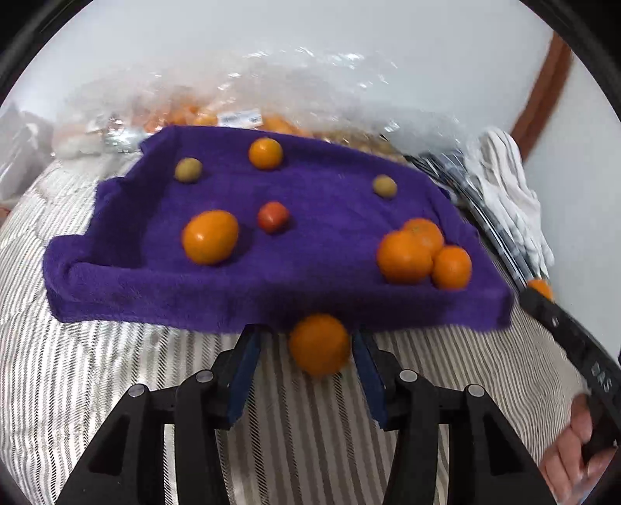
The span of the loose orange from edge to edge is 3.0 cm.
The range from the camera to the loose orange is 10.9 cm.
